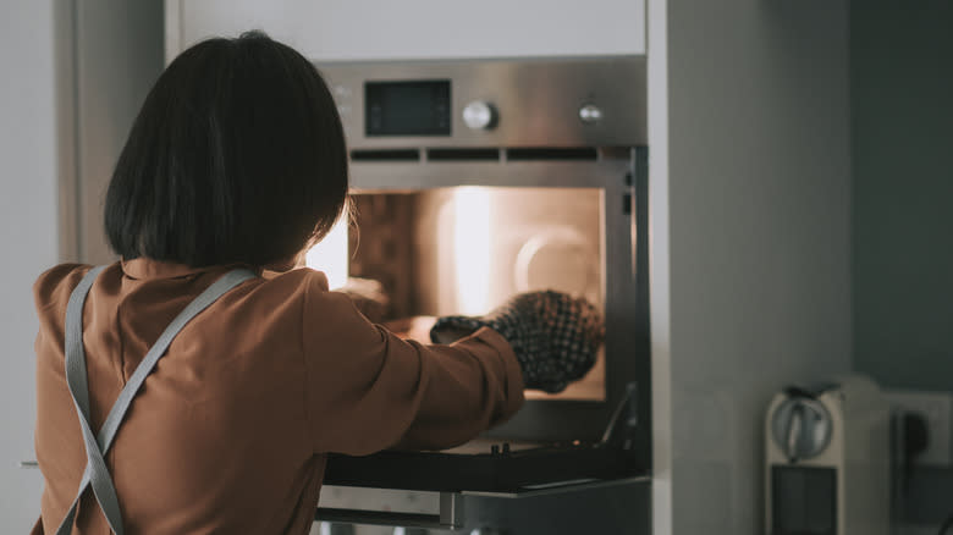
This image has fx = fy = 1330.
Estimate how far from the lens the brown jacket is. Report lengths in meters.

It's 1.28 metres away.

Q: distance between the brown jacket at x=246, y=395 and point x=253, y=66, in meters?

Close to 0.34 metres.

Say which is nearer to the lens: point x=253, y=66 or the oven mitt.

point x=253, y=66

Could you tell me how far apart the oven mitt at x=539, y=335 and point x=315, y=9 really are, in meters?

Estimated: 0.53 metres.

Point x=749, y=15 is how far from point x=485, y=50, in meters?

0.37 metres

